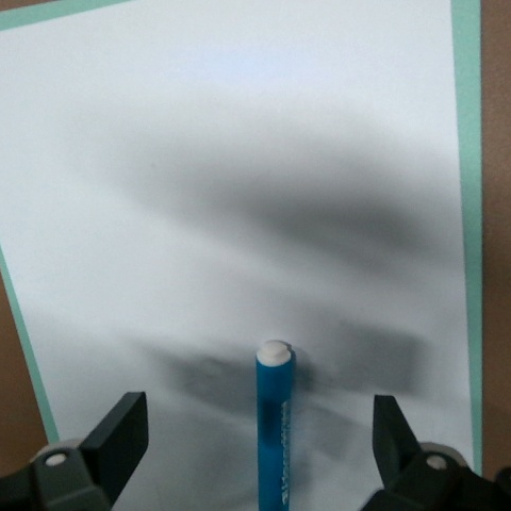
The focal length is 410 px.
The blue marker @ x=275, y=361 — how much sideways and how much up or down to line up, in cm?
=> Correction is 0.4cm to the right and 1.3cm up.
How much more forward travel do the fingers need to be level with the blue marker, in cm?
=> Still 1.6cm.
